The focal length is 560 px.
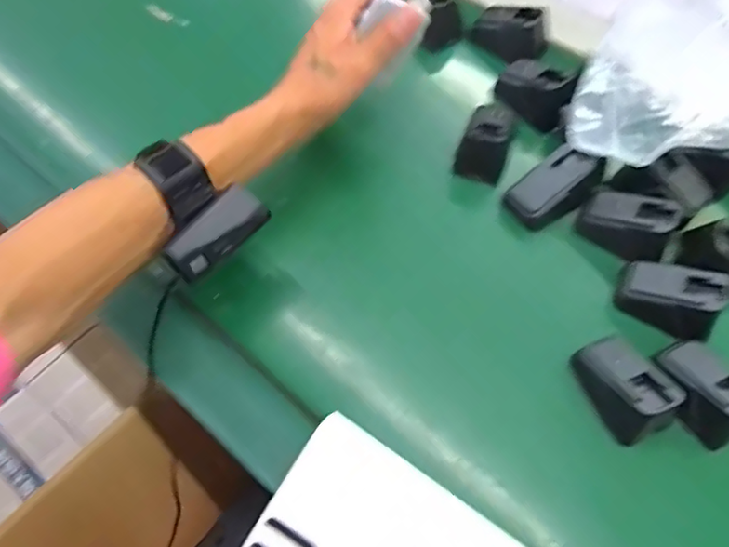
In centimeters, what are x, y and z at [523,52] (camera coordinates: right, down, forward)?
(14.2, -19.8, 50.9)

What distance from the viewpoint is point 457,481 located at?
37.2 centimetres

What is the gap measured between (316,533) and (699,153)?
396 mm

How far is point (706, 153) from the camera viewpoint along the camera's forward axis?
44.5cm

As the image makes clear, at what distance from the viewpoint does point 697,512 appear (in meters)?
1.423

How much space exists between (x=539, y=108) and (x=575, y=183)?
90 millimetres

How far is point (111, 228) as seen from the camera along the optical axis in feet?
1.101

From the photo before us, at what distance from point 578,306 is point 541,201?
87mm

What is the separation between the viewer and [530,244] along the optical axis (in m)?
0.462

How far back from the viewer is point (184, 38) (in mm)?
1753

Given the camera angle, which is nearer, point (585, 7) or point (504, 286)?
point (504, 286)

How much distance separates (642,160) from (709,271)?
0.304 feet

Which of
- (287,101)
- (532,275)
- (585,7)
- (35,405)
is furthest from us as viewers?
(35,405)

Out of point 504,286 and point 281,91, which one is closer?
point 281,91

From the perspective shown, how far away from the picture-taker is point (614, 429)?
15.18 inches

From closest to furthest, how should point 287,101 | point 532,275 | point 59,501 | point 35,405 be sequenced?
point 287,101
point 532,275
point 59,501
point 35,405

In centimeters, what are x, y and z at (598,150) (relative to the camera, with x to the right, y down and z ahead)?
(17.4, -9.2, 42.6)

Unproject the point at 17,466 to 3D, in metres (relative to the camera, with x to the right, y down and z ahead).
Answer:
(-0.497, 0.276, 0.777)

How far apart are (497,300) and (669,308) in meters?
0.123

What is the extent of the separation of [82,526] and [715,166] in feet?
2.478

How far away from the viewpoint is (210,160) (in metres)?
0.373

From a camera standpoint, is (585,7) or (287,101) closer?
(287,101)

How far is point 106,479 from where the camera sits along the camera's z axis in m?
0.670
